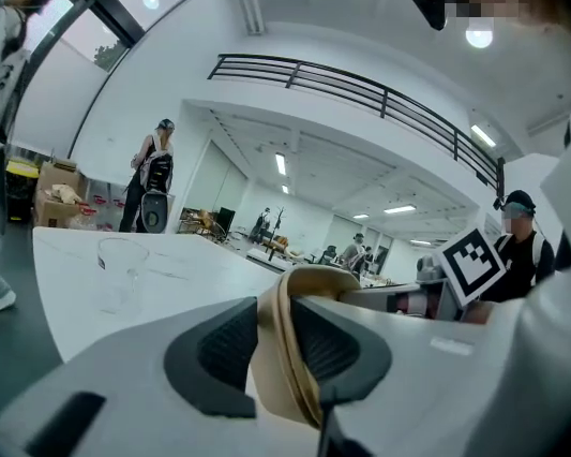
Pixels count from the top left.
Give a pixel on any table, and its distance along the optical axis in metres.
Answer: (x=191, y=270), 0.41 m
